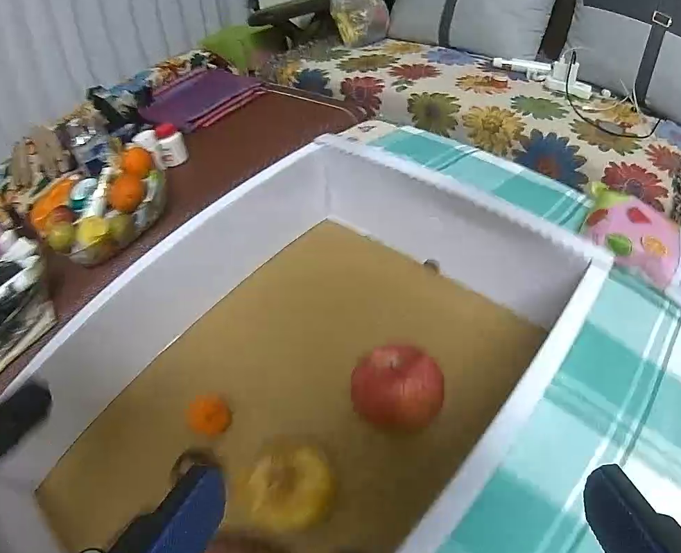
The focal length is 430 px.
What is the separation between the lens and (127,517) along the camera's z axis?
279 mm

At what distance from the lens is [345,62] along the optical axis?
3.823ft

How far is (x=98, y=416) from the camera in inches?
13.76

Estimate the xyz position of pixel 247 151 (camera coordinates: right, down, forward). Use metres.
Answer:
(-0.189, -0.253, 0.821)

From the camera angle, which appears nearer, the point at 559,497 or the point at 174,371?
the point at 559,497

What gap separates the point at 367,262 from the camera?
43.6 cm

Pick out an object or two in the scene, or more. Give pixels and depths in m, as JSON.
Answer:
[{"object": "pink packet", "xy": [652, 246], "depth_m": 0.361}, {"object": "apple", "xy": [397, 385], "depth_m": 0.278}, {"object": "teal checked cloth", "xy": [673, 423], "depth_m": 0.271}, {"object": "orange", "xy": [209, 414], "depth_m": 0.322}]

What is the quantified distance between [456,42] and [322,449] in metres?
1.276

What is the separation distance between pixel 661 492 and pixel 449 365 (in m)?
0.214

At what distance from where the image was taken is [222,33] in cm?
140.5

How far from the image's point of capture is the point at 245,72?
135.8cm

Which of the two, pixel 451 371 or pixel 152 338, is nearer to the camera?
pixel 451 371

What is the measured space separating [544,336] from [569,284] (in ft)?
0.205

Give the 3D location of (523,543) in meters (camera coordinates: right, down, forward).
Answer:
(0.125, 0.185, 0.236)

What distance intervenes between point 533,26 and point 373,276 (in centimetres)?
110.9

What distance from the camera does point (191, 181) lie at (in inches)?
30.57

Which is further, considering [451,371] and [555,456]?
[451,371]

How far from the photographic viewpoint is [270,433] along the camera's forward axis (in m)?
0.320
